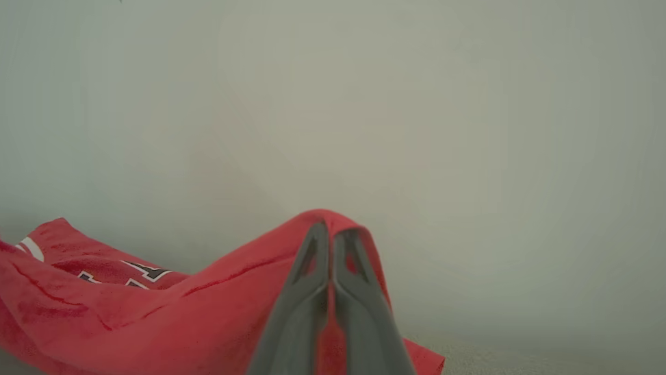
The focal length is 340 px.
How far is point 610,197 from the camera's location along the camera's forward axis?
30.7cm

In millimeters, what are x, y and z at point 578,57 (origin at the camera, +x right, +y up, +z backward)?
(205, 108, -280)

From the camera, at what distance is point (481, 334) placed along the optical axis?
0.39m

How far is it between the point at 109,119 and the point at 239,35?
21.2cm

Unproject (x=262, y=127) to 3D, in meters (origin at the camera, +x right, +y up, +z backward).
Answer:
(-0.077, 0.066, -0.378)

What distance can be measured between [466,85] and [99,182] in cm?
48.1

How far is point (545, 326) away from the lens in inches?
14.41

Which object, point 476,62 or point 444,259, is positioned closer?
point 476,62

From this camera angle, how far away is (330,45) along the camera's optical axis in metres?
0.33

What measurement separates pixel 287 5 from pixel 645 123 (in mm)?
336

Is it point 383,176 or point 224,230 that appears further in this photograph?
point 224,230

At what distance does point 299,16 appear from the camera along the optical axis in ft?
1.08

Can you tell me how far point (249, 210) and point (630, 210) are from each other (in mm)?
407

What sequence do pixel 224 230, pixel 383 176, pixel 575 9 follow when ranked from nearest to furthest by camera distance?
1. pixel 575 9
2. pixel 383 176
3. pixel 224 230

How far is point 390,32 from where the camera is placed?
1.028ft

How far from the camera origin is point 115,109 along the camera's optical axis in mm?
422

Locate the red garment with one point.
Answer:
(111, 334)

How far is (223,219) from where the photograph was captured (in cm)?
43.6
